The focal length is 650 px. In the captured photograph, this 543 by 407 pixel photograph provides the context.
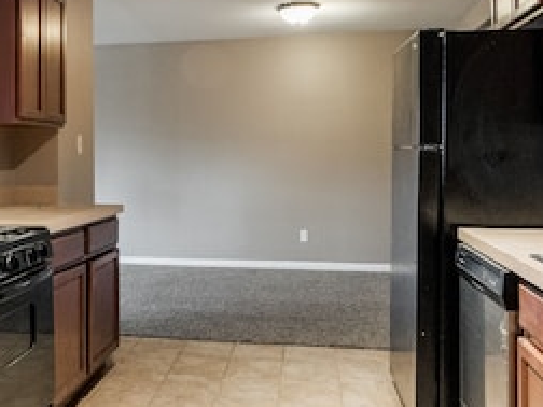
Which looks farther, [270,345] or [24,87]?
[270,345]

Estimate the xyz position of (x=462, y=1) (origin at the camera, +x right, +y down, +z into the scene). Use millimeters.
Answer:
(1484, -1630, 5509)

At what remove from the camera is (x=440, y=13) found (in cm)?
598

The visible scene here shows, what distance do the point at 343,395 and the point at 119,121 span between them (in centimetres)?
457

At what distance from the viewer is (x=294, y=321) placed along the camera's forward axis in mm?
4749

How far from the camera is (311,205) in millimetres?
6874

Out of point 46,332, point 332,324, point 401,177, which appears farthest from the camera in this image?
point 332,324

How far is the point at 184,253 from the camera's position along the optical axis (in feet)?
23.1

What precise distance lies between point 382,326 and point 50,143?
2.58 m

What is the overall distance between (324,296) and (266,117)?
2124mm

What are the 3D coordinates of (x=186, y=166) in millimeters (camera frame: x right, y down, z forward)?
(-944, -397, 6981)

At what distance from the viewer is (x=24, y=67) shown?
3.07 meters

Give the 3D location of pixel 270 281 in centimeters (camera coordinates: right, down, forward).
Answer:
(-5, 72, 624)

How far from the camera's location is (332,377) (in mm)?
3577

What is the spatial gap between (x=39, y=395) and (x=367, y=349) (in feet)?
7.41

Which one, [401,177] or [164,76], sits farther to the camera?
[164,76]

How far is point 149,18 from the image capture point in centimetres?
569

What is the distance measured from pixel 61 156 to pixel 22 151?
227 mm

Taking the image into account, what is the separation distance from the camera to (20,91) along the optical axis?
3.03m

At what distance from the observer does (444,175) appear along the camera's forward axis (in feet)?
8.77

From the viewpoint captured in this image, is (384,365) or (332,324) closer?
(384,365)

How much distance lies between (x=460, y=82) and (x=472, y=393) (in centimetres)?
115

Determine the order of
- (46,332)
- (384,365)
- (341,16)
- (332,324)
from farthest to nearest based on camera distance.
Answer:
(341,16)
(332,324)
(384,365)
(46,332)
